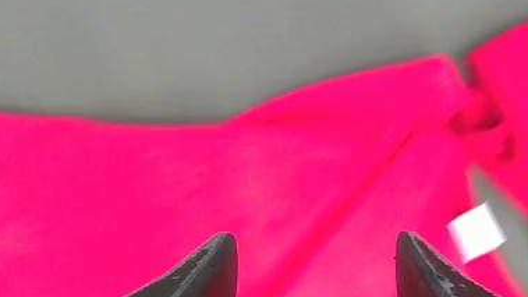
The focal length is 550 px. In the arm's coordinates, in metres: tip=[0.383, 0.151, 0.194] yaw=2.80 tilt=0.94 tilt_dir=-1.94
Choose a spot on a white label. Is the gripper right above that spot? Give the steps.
White label: pixel (475, 230)
Spot straight below the gripper: (305, 224)
Gap right in the image ~ 0.100 m
Gap up in the image ~ -0.004 m
Image right, in the arm's axes = (cos(yaw), sin(yaw)) = (cos(2.80), sin(2.80)) = (-0.942, 0.335)
Image up, in the arm's axes = (-sin(yaw), cos(yaw)) = (-0.335, -0.942)
Move = gap right * image right + gap up * image up = 0.100 * (-0.942, 0.335) + (-0.004) * (-0.335, -0.942) = (-0.093, 0.037) m
Goal = tip + move = (0.383, 0.151) + (-0.093, 0.037) = (0.290, 0.188) m
Distance to move = sqrt((-0.093)**2 + 0.037**2) = 0.100 m
Lined up (within 0.02 m)? 0.100 >= 0.02, so no
